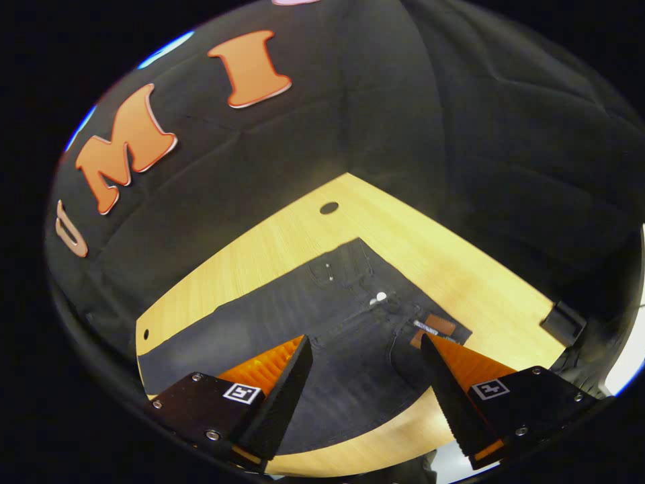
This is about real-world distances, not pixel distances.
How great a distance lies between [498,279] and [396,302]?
0.189m

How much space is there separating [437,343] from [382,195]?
503 mm

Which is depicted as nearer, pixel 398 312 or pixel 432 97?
pixel 398 312

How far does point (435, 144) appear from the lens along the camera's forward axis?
55.9cm

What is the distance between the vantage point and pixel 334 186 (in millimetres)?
682

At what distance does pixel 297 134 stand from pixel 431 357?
622mm

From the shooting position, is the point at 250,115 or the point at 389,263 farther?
the point at 250,115

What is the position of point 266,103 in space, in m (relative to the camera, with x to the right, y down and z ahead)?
(-0.164, -0.399, 0.432)

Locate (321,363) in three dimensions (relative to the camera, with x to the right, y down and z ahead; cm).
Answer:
(-1.0, 20.7, 28.1)

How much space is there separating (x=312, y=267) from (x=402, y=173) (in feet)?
1.781

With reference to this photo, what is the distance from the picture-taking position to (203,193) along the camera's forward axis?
0.539m

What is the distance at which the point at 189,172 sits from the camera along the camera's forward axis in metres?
0.477

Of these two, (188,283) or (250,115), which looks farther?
(188,283)

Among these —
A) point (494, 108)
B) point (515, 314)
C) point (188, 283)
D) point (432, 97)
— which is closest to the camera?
point (515, 314)

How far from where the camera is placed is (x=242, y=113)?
428 millimetres

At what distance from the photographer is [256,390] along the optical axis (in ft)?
0.234

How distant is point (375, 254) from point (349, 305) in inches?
5.13

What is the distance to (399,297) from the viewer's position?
12.70 inches

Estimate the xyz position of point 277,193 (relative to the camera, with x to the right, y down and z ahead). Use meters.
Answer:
(-0.143, -0.169, 0.642)

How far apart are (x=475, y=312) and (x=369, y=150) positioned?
64.5 cm

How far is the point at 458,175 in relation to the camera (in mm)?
577

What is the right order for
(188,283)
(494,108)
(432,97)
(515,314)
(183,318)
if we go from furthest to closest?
(188,283)
(183,318)
(432,97)
(494,108)
(515,314)

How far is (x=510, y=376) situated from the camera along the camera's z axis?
49mm
